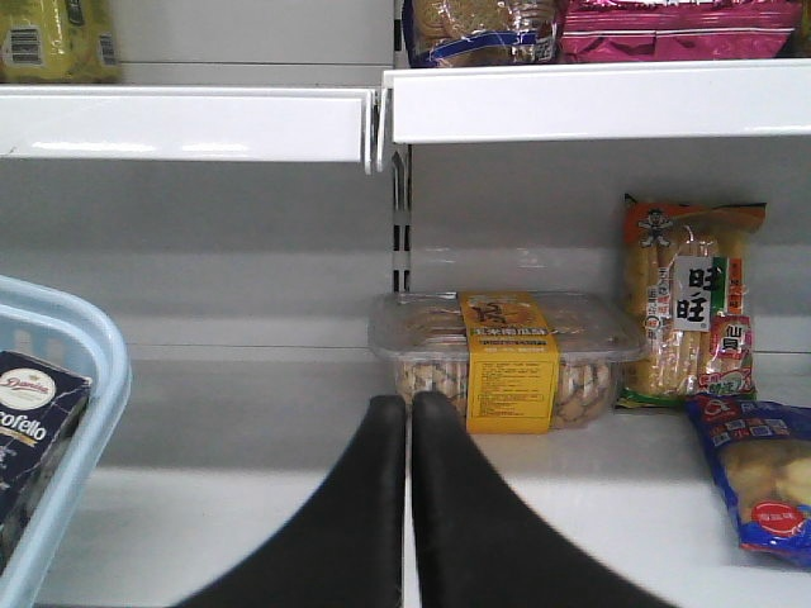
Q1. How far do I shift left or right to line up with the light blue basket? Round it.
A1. 8 inches left.

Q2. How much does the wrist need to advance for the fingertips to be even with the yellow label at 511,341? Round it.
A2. 15 inches.

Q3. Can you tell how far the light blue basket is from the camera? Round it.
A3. 13 inches.

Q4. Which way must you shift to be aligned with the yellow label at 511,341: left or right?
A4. Right.

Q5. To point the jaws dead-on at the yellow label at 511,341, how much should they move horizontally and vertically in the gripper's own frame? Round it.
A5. 4 inches right and 6 inches down.

